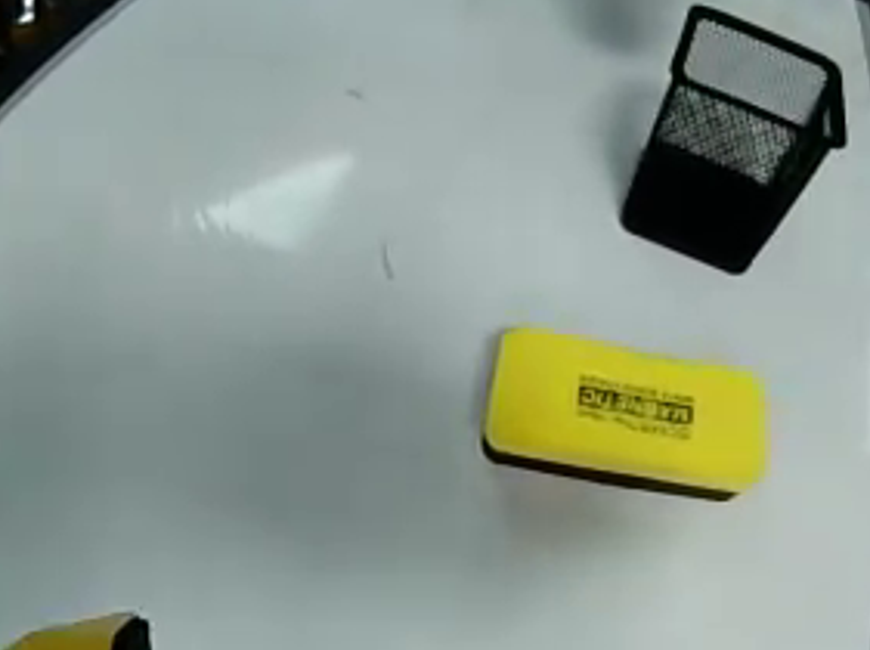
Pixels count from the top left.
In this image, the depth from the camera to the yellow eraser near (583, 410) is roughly 241 millimetres.
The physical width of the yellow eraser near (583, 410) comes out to 51 millimetres.
